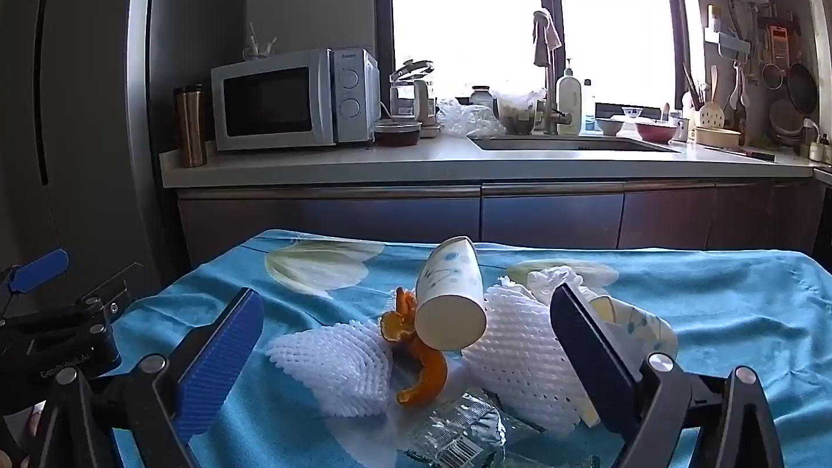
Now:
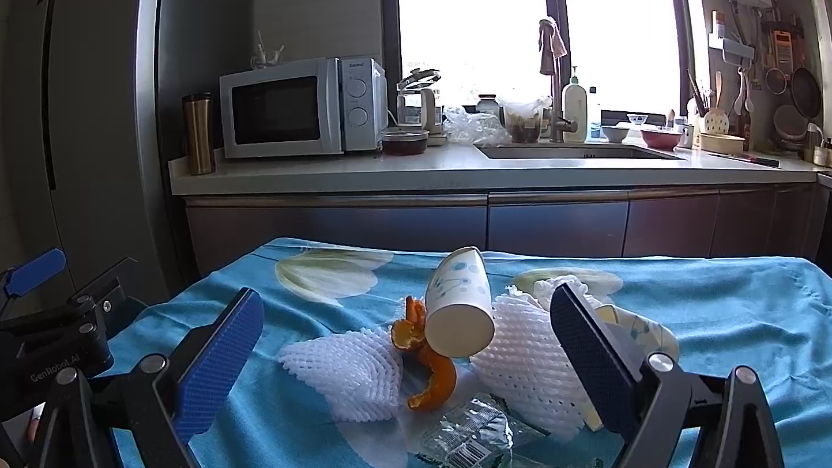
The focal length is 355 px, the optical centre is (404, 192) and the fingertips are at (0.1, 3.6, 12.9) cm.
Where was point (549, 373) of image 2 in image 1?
[544, 367]
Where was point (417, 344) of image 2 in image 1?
[407, 337]
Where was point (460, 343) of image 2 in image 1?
[452, 336]
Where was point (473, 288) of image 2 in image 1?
[464, 279]
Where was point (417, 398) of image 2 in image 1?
[407, 392]
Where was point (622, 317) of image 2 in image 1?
[619, 309]
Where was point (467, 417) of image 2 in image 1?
[459, 413]
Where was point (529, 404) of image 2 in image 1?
[523, 400]
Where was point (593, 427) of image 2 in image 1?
[589, 423]
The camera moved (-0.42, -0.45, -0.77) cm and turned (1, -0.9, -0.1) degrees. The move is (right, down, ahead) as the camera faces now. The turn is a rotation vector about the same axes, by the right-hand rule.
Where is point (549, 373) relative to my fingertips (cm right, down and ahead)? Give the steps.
In image 1: (544, 367)
Lens distortion: too large to triangulate
Depth ≈ 19.7 cm
Right of the camera ≈ 9.5 cm
Down from the camera ≈ 11.9 cm
From the fingertips = (right, down, depth) - fingertips = (9.5, 11.9, 19.7) - (0.1, 3.6, 12.9) = (9.4, 8.3, 6.8) cm
If I closed now, would that point be between the fingertips? no
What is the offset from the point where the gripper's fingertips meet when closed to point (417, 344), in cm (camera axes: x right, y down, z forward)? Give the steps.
In image 1: (407, 337)
Lens distortion: small
Corrected for the turn = (407, 337) rotated by (-1, 0.9, 0.1) degrees = (412, 344)
Parallax in x = 412 - 417 = -5 px, too small to triangulate
Depth ≈ 26.8 cm
Right of the camera ≈ 1.0 cm
Down from the camera ≈ 12.4 cm
From the fingertips = (right, down, depth) - fingertips = (1.0, 12.4, 26.8) - (0.1, 3.6, 12.9) = (0.9, 8.8, 13.9) cm
If I closed now, would that point be between the fingertips? no
